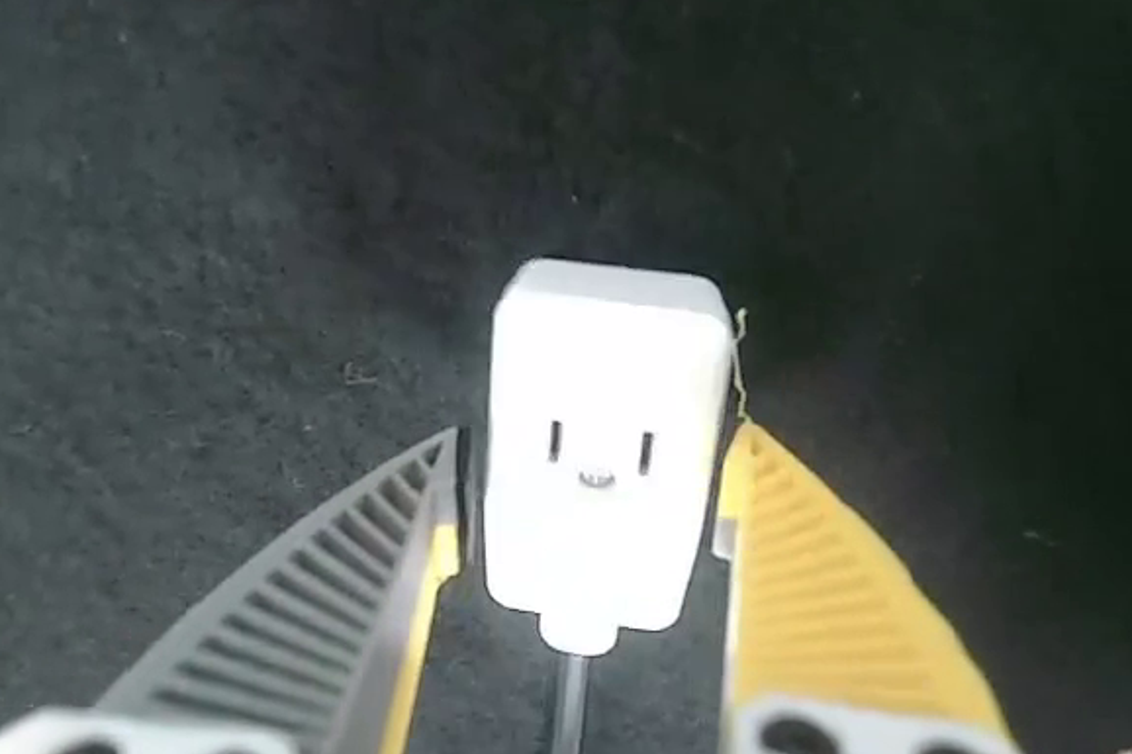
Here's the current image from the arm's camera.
What's the actual width across the white outlet socket in centimetres? -> 2.9
What length does the white outlet socket have in centimetres? -> 5.4
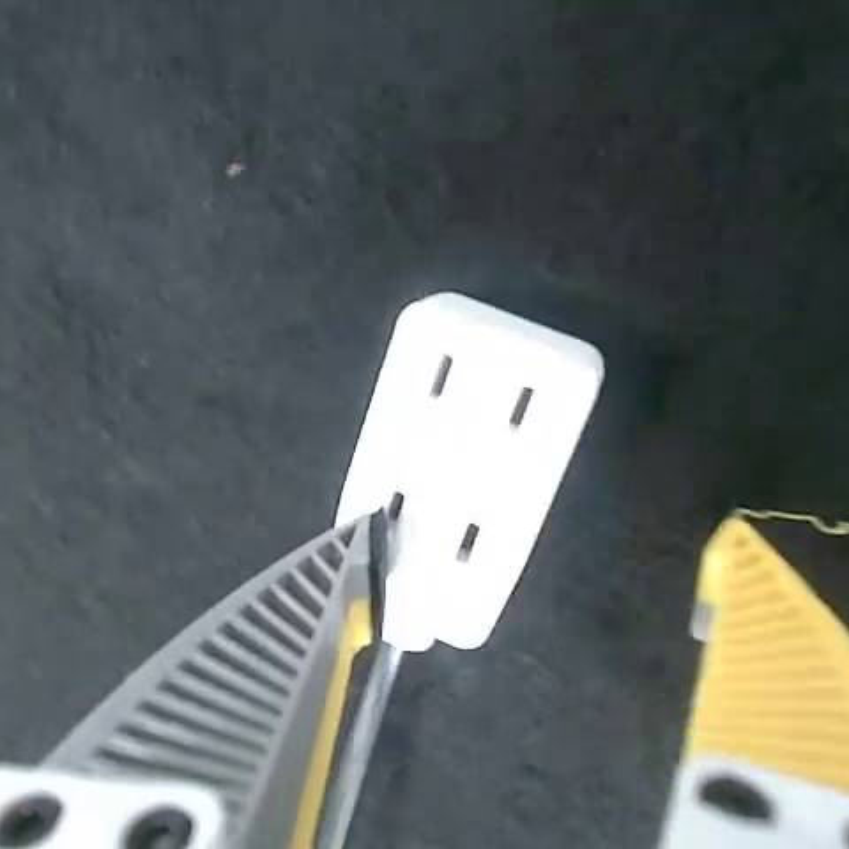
What's the actual width across the white outlet socket block in centimetres? -> 3.0
What length does the white outlet socket block have in centimetres? -> 5.5
